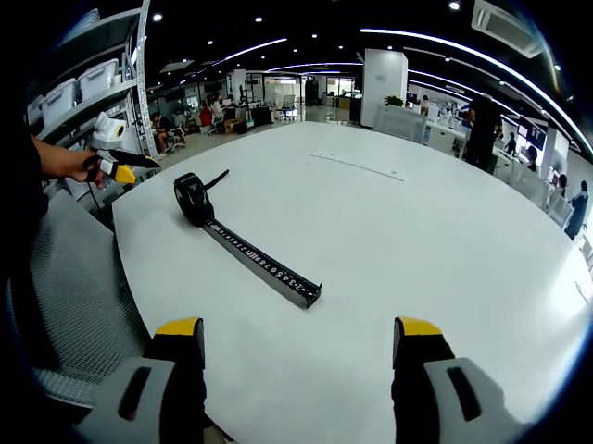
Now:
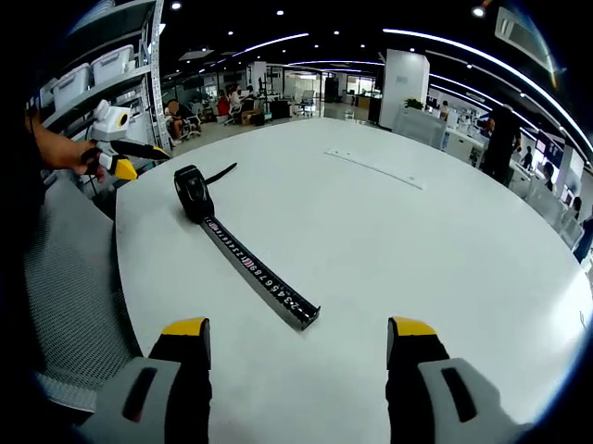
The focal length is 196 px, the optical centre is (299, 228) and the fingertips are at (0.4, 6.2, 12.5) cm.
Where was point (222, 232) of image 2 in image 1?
[225, 232]
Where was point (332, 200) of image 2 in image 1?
[323, 197]
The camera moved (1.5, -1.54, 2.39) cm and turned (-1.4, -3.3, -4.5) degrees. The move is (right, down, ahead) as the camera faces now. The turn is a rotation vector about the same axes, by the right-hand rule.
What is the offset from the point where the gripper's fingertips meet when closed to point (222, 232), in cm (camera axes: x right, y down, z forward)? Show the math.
Match in image 1: (225, 232)
Lens distortion: small
Without the rotation = (225, 232) rotated by (1.4, 3.3, 4.5) degrees = (238, 222)
Parallax in x = 238 − 222 = 16 px
Pixels from centre = 238 − 299 = -61 px
Depth = (focal length × move right − pixels from centre × move ahead) ÷ parallax = (196 × 1.5 − (-61) × 2.39) ÷ 16 = (294 − (-145.79)) ÷ 16 = 439.79 ÷ 16 = 27.5 cm
Right of the camera ≈ -11.3 cm
Down from the camera ≈ 0.6 cm
From the fingertips = (right, down, depth) − fingertips = (-11.3, 0.6, 27.5) − (0.4, 6.2, 12.5) = (-11.7, -5.6, 15.0) cm
Is that point where the fingertips would close? no
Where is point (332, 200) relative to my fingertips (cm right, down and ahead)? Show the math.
Match in image 1: (323, 197)
Lens distortion: small
Without the rotation = (323, 197) rotated by (1.4, 3.3, 4.5) degrees = (337, 194)
Parallax in y = 194 − 200 = -6 px, too small to triangulate
Depth by eye ≈ 35.3 cm
Right of the camera = (x − centre x) × depth ÷ focal length = (332 − 299) × 35.3 ÷ 196 = 5.9 cm
Down from the camera = (y − centre y) × depth ÷ focal length = (200 − 228) × 35.3 ÷ 196 = -5.0 cm
From the fingertips = (right, down, depth) − fingertips = (5.9, -5.0, 35.3) − (0.4, 6.2, 12.5) = (5.5, -11.2, 22.8) cm
Is that point where the fingertips would close? no
